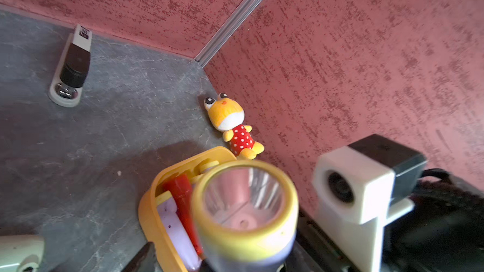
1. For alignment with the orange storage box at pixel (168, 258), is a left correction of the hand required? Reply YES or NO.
YES.
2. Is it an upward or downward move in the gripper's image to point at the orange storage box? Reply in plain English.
Camera frame says down.
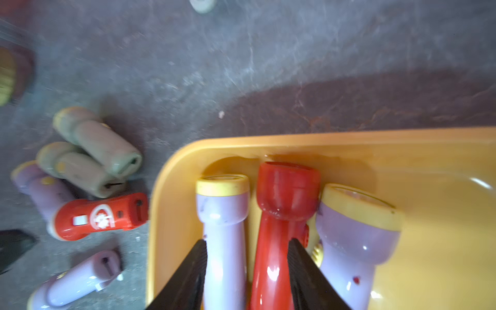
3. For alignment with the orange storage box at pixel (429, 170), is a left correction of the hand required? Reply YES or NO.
NO.
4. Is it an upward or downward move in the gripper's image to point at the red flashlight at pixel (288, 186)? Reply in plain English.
Camera frame says up.
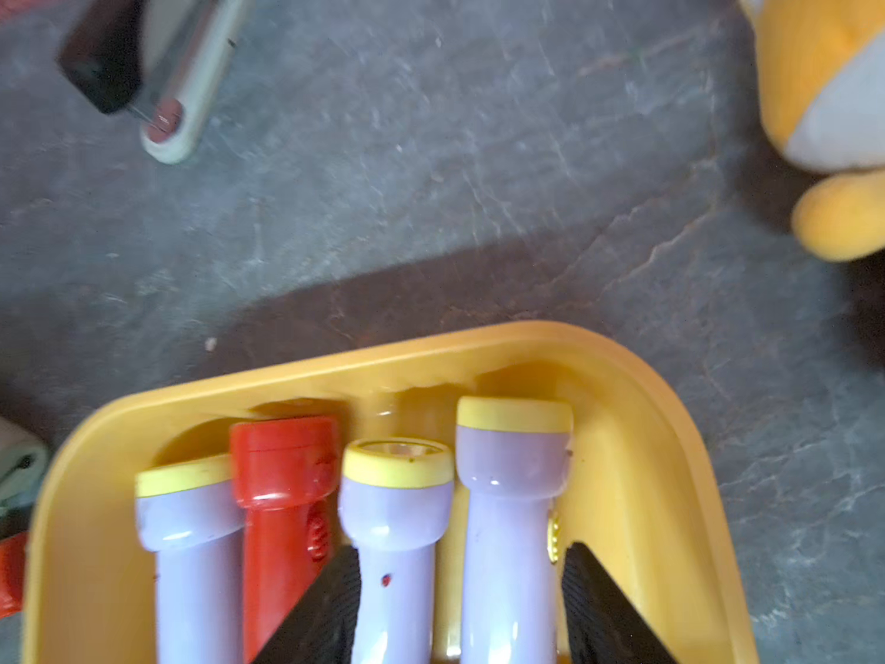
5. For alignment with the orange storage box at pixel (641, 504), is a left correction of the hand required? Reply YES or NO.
NO.
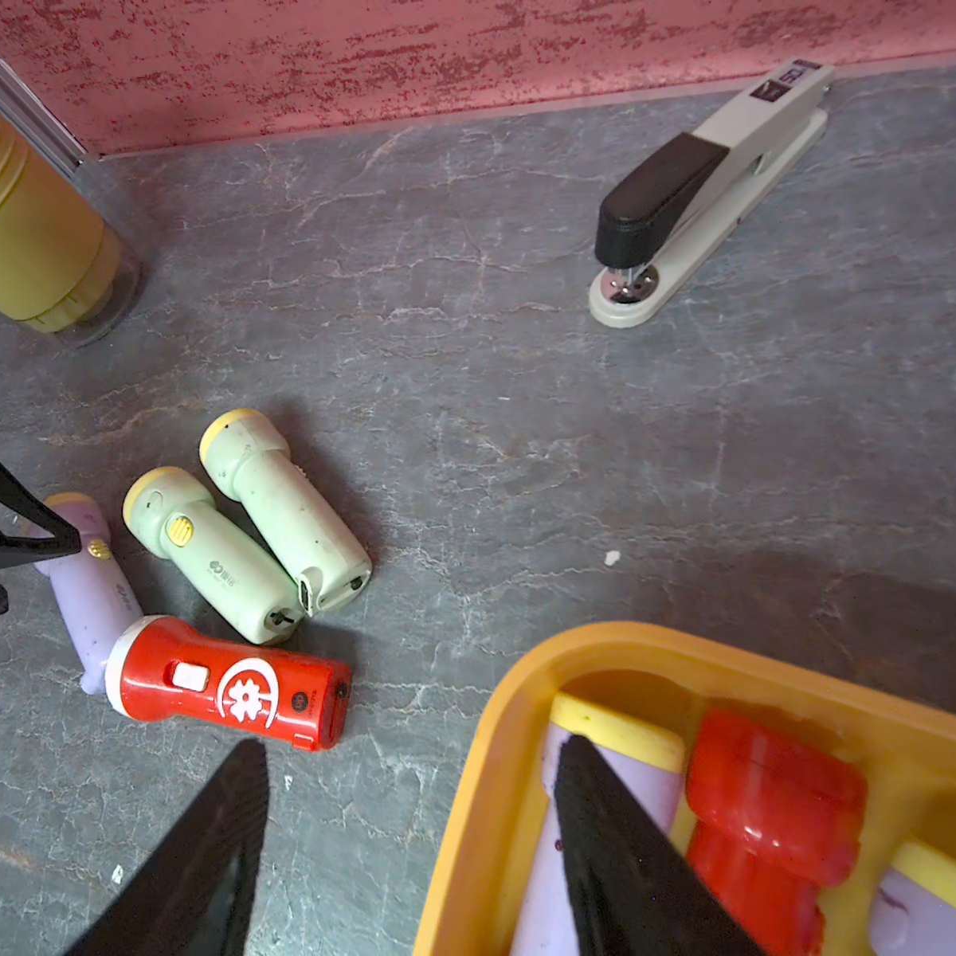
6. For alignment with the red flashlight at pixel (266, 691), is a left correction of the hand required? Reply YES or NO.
YES.
